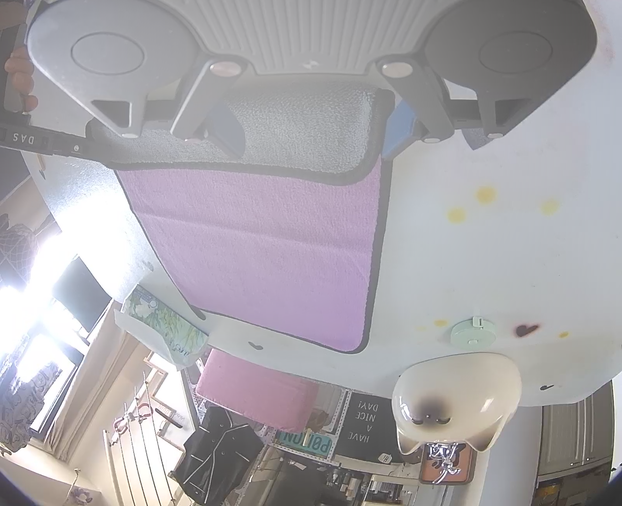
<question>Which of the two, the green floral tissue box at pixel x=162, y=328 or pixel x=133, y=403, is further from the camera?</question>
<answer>Pixel x=133, y=403.</answer>
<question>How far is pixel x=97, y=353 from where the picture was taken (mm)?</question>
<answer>1951 mm.</answer>
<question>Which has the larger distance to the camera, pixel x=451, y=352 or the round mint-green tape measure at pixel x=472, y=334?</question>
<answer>Pixel x=451, y=352.</answer>
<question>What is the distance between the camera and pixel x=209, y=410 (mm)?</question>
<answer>1507 mm.</answer>
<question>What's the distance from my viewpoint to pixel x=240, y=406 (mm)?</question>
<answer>1414 mm.</answer>
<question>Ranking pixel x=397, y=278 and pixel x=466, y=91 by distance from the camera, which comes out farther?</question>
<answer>Pixel x=397, y=278.</answer>
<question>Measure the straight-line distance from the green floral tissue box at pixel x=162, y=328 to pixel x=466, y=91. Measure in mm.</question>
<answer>538 mm.</answer>
